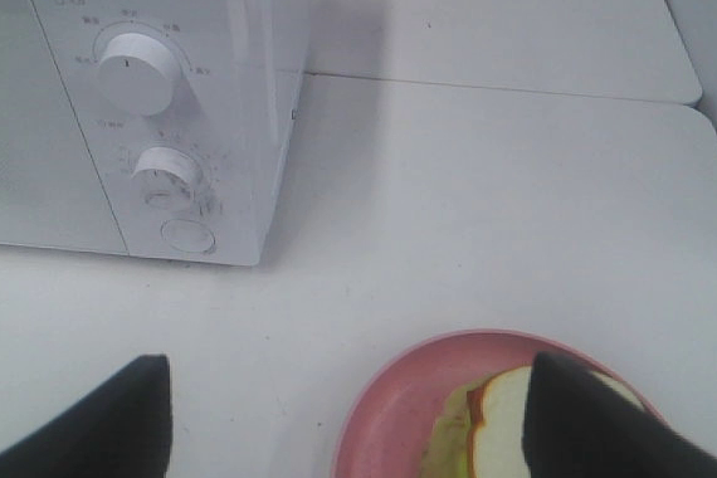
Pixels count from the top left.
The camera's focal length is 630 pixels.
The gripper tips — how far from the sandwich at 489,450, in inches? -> approximately 9.5 in
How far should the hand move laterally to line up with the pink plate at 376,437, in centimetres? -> 2.0 cm right
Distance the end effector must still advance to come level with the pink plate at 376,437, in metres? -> approximately 0.215 m
